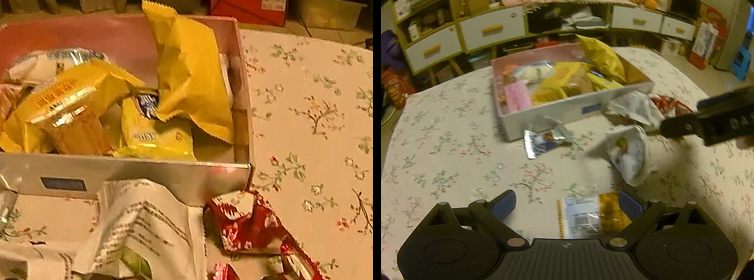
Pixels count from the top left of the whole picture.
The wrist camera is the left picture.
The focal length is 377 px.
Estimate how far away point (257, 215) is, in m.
0.223
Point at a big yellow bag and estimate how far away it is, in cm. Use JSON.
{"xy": [191, 74], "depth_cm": 25.9}
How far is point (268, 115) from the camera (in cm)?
31.7
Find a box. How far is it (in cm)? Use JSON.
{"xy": [93, 177], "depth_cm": 25.0}
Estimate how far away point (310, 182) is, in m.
0.270
